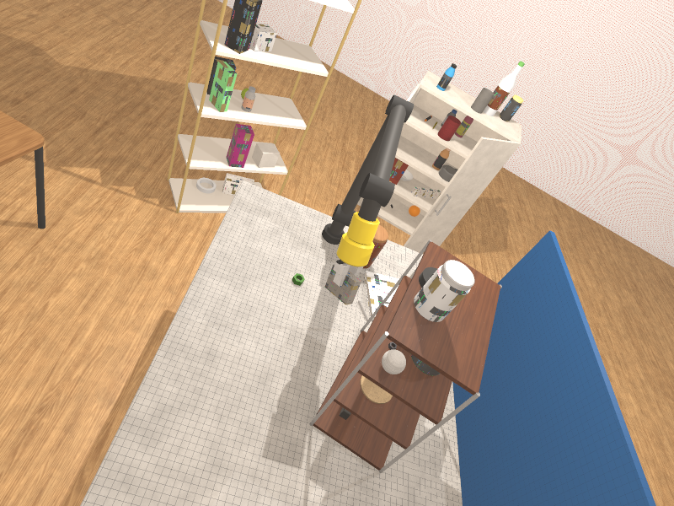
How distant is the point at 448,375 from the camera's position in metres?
0.859

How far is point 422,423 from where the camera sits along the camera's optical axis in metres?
1.257

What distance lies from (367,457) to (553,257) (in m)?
0.946

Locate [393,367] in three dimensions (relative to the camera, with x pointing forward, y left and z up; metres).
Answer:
(0.942, -0.115, -0.234)

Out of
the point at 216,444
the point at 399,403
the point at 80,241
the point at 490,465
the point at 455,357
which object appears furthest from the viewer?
the point at 80,241

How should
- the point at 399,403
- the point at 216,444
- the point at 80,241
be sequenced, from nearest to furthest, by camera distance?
the point at 216,444
the point at 399,403
the point at 80,241

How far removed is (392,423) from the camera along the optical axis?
1051 millimetres

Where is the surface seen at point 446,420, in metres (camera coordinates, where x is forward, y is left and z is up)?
(0.920, -0.218, -0.334)

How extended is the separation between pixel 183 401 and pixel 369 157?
863 mm

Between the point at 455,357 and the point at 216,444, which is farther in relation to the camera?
the point at 216,444

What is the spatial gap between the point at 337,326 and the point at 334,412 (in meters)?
0.277

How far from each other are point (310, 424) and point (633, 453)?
29.51 inches

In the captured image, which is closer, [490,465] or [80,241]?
[490,465]

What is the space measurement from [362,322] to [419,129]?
153.4 cm

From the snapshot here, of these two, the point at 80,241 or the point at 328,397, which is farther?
the point at 80,241

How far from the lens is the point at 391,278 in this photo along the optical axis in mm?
1590

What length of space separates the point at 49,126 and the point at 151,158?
0.510 m

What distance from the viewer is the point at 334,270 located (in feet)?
3.706

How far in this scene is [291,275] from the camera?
1.437 m

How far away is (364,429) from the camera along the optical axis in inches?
45.80

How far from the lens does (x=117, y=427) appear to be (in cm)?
156.0

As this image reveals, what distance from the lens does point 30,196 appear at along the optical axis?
2047 mm

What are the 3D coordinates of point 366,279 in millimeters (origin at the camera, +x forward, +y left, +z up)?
(1552, -98, -89)
